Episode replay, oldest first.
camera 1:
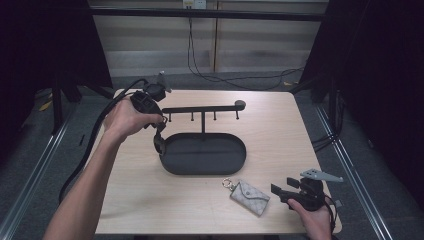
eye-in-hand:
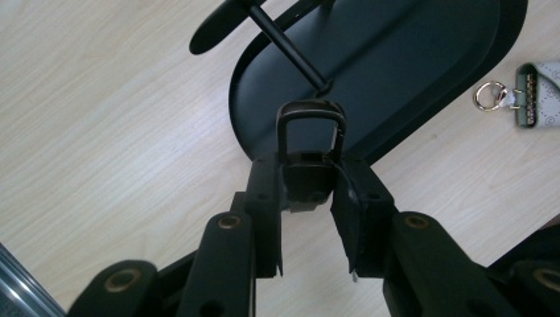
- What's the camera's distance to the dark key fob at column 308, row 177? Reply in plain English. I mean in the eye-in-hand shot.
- The range from the camera to the dark key fob at column 308, row 177 is 4 inches.
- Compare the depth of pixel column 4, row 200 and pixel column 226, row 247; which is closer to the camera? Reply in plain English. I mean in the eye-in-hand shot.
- Between pixel column 4, row 200 and pixel column 226, row 247, the one that comes first in depth is pixel column 226, row 247.
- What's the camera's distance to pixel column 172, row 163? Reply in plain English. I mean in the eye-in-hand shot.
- The camera's distance to pixel column 172, row 163 comes out to 11 inches.
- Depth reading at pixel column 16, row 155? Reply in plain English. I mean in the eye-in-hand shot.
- The camera depth at pixel column 16, row 155 is 11 inches.
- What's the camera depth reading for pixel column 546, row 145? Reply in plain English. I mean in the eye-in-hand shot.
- The distance between the lens and pixel column 546, row 145 is 12 inches.
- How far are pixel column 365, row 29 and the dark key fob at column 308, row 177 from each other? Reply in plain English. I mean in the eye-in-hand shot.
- The distance of pixel column 365, row 29 from the dark key fob at column 308, row 177 is about 9 inches.
